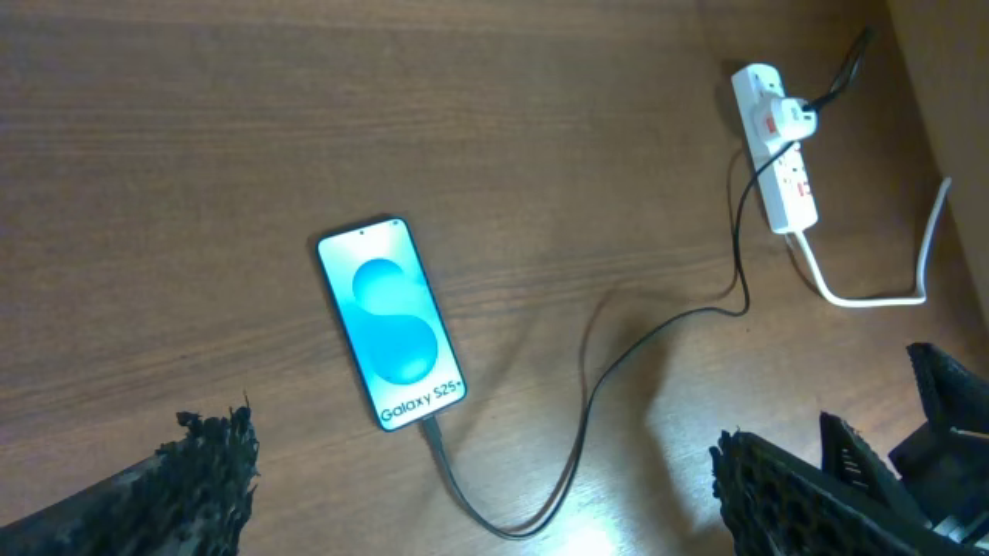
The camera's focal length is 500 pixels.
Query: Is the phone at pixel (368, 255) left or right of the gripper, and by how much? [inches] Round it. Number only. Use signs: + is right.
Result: -4
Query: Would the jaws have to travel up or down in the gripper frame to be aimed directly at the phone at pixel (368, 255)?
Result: down
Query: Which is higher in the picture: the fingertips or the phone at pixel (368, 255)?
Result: the phone at pixel (368, 255)
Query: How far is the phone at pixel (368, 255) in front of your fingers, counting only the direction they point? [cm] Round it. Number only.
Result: 29
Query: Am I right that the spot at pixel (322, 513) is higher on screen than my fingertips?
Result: no
